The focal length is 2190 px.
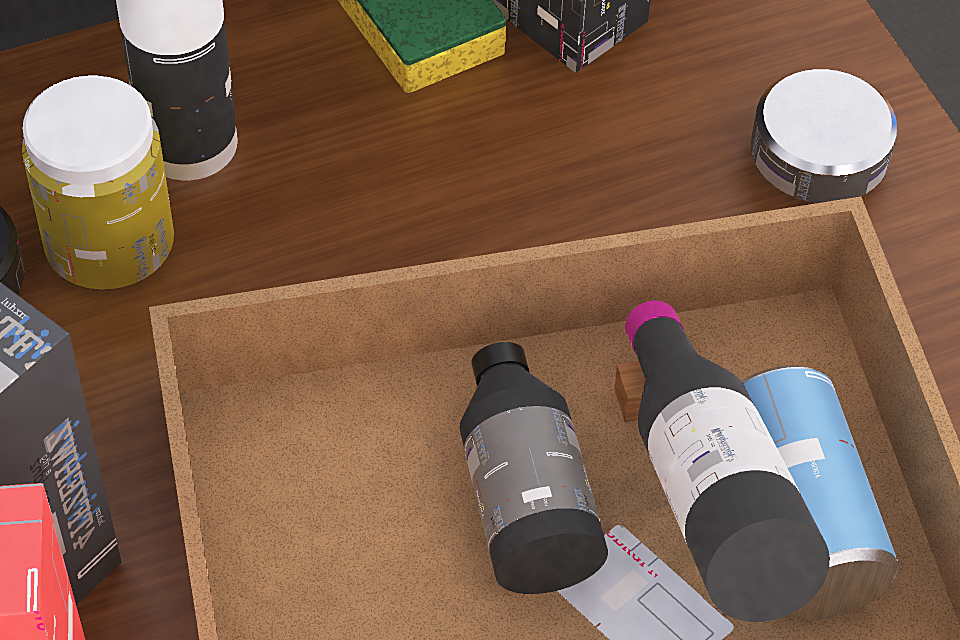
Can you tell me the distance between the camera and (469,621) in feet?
3.767

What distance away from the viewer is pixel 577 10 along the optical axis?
133.7 centimetres

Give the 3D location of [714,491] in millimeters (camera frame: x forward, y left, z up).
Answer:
(1042, -112, -82)

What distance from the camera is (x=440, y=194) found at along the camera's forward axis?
1.321 meters

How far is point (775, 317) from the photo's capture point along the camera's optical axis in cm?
126.8

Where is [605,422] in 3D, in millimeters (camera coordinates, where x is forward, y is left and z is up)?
(1223, -70, -57)

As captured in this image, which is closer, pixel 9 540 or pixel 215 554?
pixel 9 540

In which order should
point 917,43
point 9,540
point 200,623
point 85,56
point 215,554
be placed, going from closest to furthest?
point 9,540
point 200,623
point 215,554
point 85,56
point 917,43

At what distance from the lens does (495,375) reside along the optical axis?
118.2cm

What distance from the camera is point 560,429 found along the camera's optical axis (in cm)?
115.5

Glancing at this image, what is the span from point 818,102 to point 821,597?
338 mm

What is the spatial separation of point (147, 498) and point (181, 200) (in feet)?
0.684

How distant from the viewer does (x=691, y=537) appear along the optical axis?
1046mm

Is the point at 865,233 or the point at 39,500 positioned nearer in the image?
the point at 39,500

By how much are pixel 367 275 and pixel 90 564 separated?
0.213m

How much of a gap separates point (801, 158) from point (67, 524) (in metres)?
0.487

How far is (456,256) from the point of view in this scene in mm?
1294

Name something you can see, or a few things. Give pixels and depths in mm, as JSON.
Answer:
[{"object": "bottle", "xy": [723, 476], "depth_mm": 1046}, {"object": "can", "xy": [823, 135], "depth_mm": 1308}]
